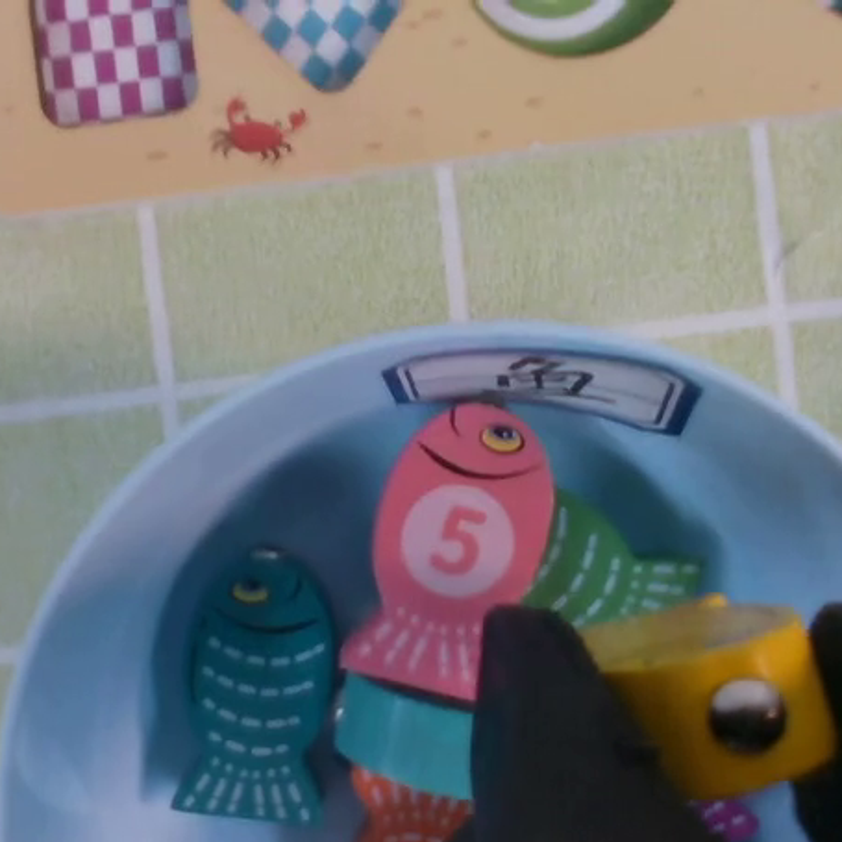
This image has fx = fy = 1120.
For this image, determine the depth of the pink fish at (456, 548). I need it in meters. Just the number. 0.152
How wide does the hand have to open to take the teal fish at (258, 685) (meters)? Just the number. 0.021
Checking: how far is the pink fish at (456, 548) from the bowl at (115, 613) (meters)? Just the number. 0.047
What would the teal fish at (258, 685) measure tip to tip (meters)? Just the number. 0.040
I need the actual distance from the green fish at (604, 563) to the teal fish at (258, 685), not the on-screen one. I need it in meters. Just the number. 0.053
